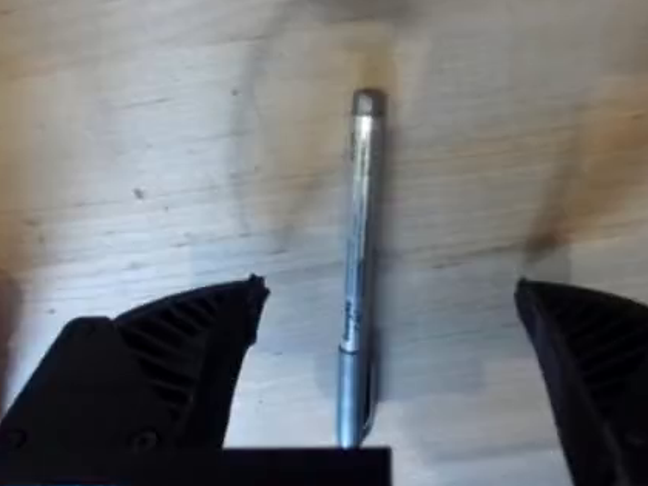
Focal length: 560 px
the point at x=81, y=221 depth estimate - 233mm
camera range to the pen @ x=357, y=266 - 210mm
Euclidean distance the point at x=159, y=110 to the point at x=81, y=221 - 56mm
